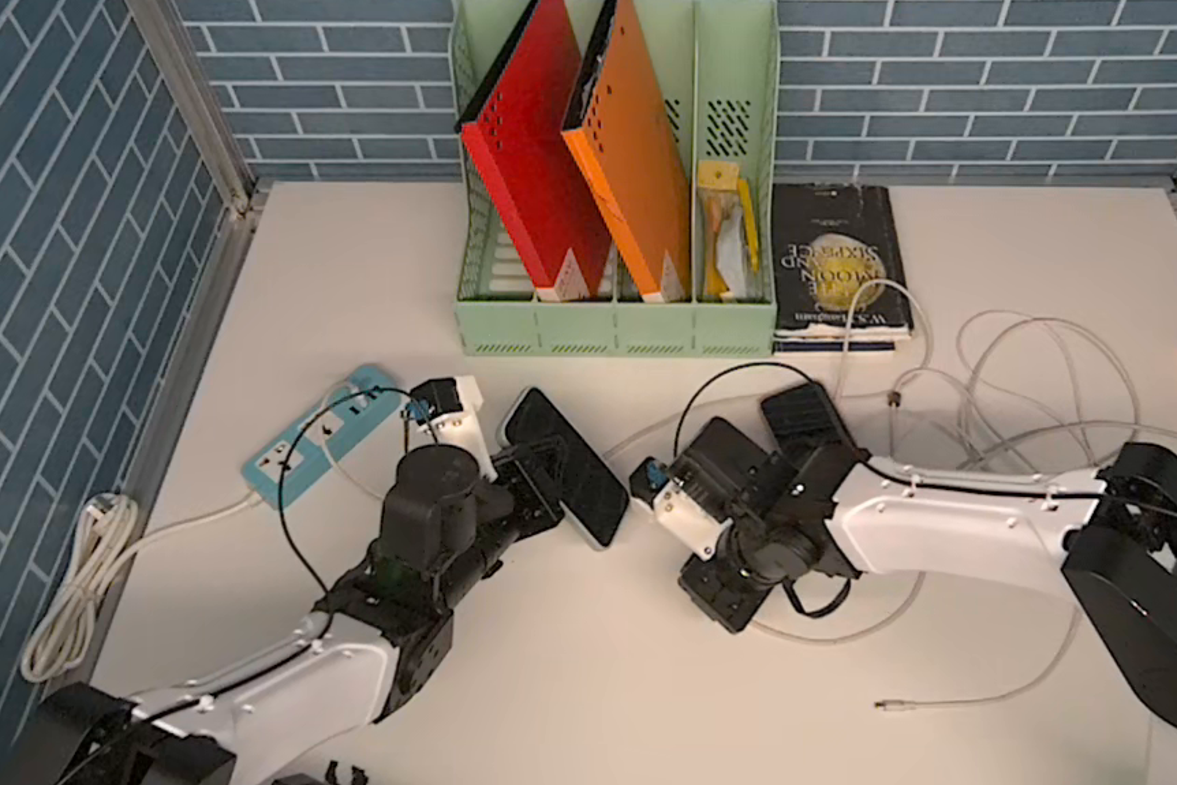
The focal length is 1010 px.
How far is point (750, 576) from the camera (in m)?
0.773
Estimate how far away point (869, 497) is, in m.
0.626
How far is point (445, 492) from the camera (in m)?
0.674
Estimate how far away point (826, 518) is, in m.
0.643
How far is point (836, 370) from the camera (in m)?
1.053
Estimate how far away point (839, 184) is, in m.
1.198
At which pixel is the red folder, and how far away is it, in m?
(512, 124), 0.885 m
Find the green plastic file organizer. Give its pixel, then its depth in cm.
(713, 63), 109.0 cm
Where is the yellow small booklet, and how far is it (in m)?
(731, 220), 1.141 m
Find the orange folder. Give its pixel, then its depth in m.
(617, 131), 0.961 m
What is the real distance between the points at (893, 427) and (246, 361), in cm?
68.0
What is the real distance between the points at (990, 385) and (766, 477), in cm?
41.5
